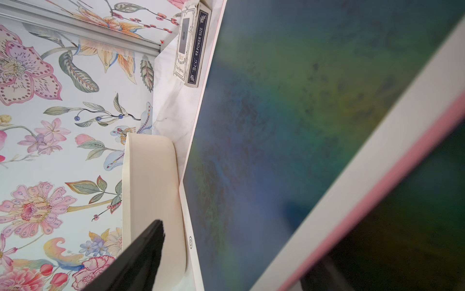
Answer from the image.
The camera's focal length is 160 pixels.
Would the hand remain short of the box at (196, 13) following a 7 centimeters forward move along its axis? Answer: Yes.
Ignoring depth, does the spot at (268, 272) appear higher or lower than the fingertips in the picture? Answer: Lower.
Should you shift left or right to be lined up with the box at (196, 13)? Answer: Left.
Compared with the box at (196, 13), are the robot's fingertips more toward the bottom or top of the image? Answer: Bottom.
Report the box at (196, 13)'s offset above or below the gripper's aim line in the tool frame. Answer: Up by 12.6 centimeters.
